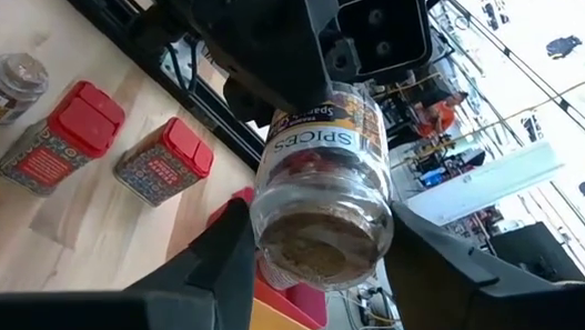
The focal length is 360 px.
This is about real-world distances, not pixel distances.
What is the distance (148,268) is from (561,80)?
16.583 feet

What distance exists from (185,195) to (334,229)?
41.9 centimetres

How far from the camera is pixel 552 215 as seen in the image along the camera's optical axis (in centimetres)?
416.7

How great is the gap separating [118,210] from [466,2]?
5748 millimetres

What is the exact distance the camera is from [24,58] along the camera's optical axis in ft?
0.943

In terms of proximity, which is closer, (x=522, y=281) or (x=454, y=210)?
(x=522, y=281)

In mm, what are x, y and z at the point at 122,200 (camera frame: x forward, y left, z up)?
(389, 186, -39)

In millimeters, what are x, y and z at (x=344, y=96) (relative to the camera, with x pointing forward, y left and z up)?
(120, -17, 23)

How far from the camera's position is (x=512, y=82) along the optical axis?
4.521 meters

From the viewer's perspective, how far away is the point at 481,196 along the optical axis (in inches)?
181.58

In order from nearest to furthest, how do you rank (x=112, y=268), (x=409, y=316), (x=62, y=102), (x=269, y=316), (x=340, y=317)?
(x=409, y=316) → (x=62, y=102) → (x=112, y=268) → (x=269, y=316) → (x=340, y=317)

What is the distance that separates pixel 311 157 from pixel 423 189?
532.3 centimetres

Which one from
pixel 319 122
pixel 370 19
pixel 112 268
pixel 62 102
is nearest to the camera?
pixel 319 122

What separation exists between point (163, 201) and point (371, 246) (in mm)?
365

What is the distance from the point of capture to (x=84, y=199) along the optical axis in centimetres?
35.0

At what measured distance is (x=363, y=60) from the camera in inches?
8.32

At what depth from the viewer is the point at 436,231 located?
0.084 meters

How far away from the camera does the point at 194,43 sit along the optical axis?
23.75 inches

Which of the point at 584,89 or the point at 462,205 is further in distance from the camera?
the point at 462,205

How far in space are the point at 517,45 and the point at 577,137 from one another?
52.17 inches

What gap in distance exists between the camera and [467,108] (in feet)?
15.919

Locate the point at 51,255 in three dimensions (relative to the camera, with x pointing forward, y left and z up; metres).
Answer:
(0.297, 0.203, -0.076)

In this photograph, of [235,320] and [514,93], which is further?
[514,93]
